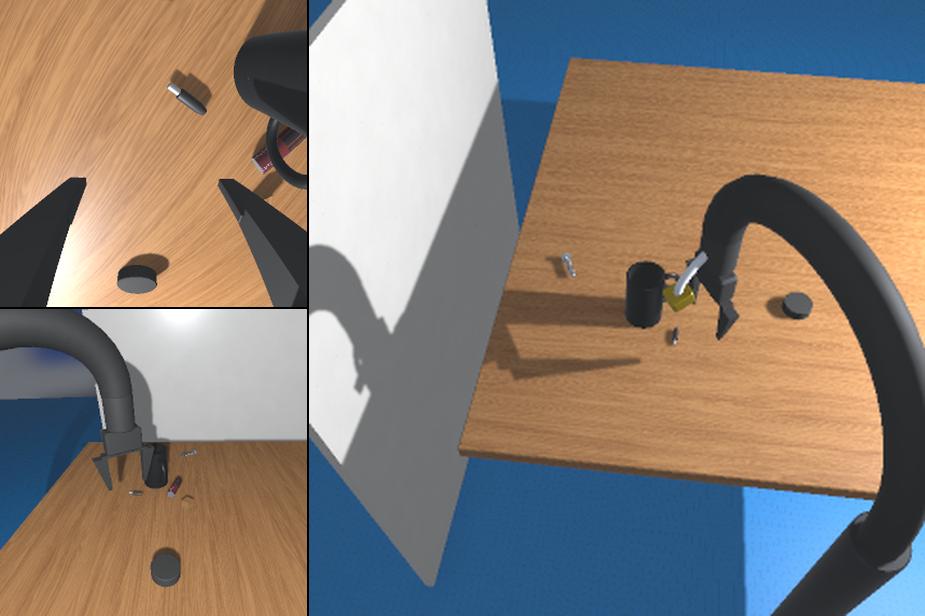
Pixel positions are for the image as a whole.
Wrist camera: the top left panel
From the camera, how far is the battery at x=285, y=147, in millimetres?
167 mm.
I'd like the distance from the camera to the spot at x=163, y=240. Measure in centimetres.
23.3 cm.
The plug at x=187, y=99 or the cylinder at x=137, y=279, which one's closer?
The plug.
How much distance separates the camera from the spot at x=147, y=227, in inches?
8.7 in.
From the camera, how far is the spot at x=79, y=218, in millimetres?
212 mm.
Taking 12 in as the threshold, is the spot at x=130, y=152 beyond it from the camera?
No.
